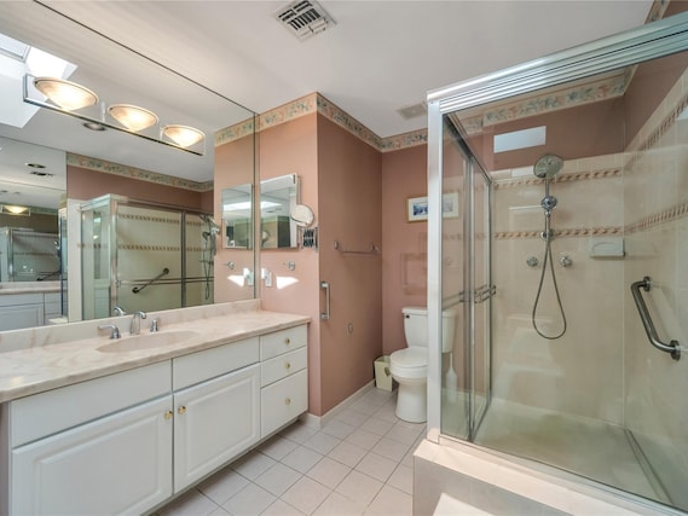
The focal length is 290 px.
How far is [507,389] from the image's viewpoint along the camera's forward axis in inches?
87.0

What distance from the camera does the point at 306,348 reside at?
84.2 inches

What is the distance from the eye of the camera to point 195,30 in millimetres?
1491

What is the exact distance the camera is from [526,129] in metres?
2.16

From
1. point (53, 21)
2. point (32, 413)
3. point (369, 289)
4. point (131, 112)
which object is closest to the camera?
point (32, 413)

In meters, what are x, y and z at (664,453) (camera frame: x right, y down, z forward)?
(1.49, 0.91, 1.41)

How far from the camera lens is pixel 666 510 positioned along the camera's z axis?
0.93 metres

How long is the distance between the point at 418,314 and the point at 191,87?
2455mm

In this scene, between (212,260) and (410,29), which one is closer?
(410,29)

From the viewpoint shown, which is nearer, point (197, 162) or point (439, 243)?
point (439, 243)

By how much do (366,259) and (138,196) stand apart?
71.9 inches

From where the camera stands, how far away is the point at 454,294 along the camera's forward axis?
4.93 ft

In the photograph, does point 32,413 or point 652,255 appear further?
point 652,255

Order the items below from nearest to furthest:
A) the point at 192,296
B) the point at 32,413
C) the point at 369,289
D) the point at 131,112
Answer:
1. the point at 32,413
2. the point at 131,112
3. the point at 192,296
4. the point at 369,289

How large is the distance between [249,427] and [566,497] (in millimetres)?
1475

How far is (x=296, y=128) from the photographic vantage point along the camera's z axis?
2.20m

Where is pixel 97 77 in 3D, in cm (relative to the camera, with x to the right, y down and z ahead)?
(-138, -100, 157)

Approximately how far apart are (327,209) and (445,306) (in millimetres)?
1205

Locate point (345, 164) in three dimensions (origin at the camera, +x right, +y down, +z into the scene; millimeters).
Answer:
(3, -777, 2430)

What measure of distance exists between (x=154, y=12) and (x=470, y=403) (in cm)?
265

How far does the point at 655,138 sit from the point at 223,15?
2.22 meters

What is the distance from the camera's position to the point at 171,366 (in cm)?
131

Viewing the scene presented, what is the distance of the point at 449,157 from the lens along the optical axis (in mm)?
1375
